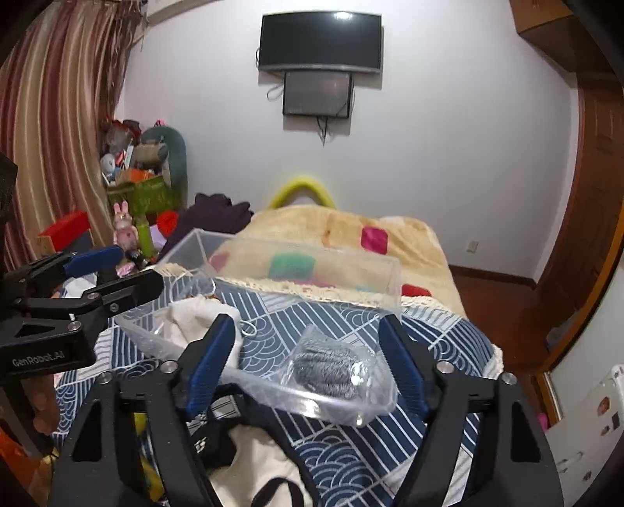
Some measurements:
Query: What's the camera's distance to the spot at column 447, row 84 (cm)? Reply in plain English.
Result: The spot at column 447, row 84 is at a depth of 97.7cm.
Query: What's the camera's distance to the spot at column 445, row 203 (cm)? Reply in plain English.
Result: The spot at column 445, row 203 is at a depth of 138.8cm.
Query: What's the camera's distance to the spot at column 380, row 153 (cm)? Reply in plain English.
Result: The spot at column 380, row 153 is at a depth of 132.5cm.
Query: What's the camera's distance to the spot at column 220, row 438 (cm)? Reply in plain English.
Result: The spot at column 220, row 438 is at a depth of 10.8cm.
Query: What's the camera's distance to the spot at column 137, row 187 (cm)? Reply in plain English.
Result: The spot at column 137, row 187 is at a depth of 118.7cm.
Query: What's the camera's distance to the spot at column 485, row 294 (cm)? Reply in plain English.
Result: The spot at column 485, row 294 is at a depth of 143.9cm.
